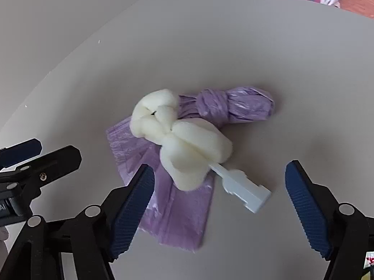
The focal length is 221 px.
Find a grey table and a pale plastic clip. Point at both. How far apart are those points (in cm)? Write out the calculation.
Grey table: pixel (291, 69), depth ≈ 20.3 cm
Pale plastic clip: pixel (244, 188), depth ≈ 13.4 cm
Offset in the image plane ≈ 10.3 cm
Depth offset = 20.3 − 13.4 = 6.9 cm
Straight-line distance = √(offset in the image plane² + depth offset²) = √(10.3² + 6.9²) = 12.4 cm
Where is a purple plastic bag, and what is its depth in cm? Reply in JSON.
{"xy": [183, 202], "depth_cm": 14.0}
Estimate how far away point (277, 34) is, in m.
0.242
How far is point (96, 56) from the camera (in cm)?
30.3
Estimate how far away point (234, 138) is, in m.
0.170
